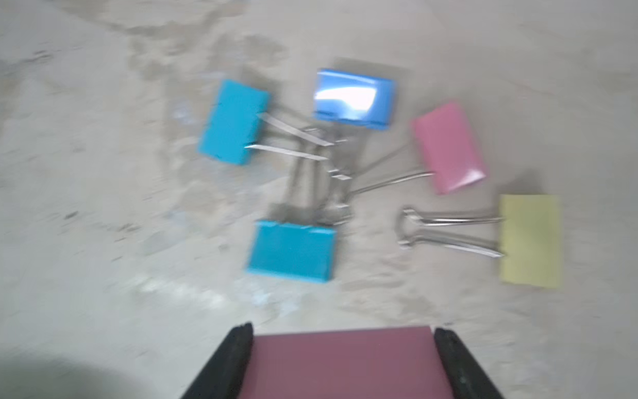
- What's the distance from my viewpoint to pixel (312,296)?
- 23.9 centimeters
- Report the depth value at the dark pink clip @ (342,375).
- 7.8 centimeters
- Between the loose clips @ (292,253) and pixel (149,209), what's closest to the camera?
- the loose clips @ (292,253)
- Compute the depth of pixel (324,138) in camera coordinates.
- 25.1 centimeters
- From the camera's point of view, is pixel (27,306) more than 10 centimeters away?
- yes
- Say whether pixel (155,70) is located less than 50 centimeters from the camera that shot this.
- yes
